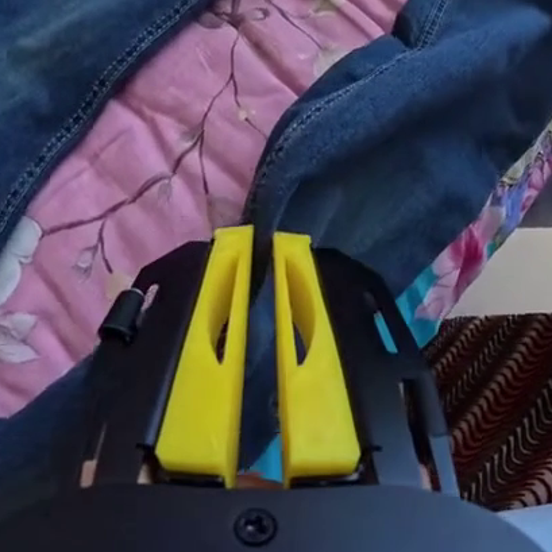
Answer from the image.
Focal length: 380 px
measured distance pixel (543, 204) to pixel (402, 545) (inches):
24.2
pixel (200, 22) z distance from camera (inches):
11.4
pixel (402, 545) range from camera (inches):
1.9
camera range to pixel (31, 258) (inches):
9.7
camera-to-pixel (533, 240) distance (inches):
41.2
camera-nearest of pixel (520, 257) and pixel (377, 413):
pixel (377, 413)
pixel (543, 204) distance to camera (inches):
19.6
